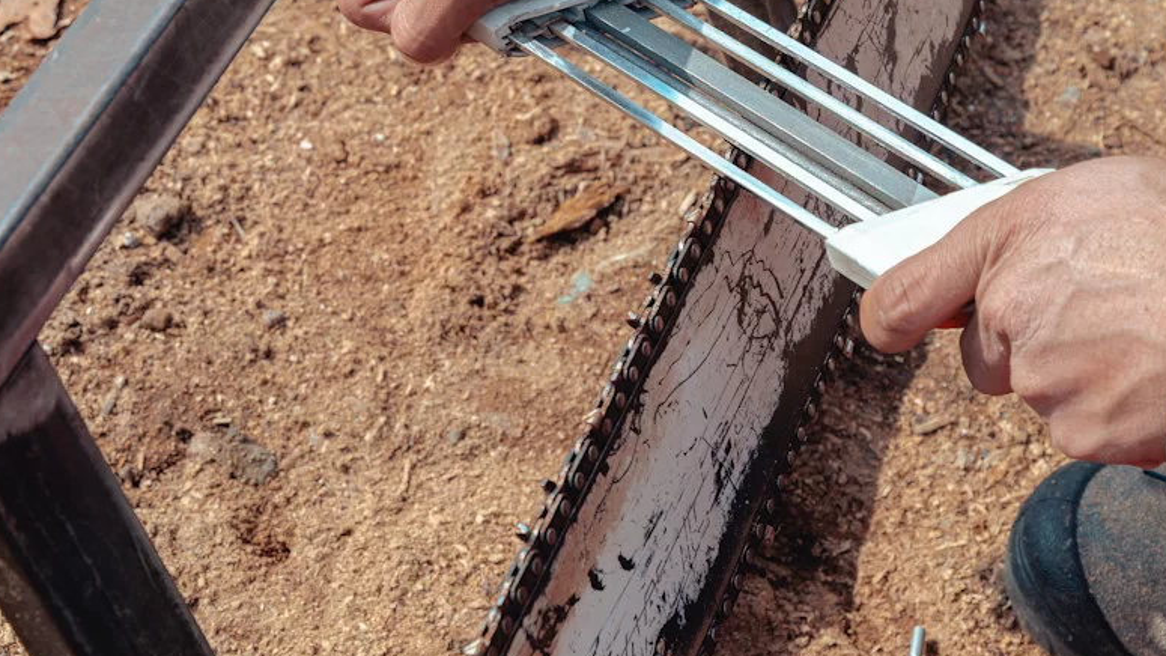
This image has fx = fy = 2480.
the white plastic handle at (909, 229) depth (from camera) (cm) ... 77.7
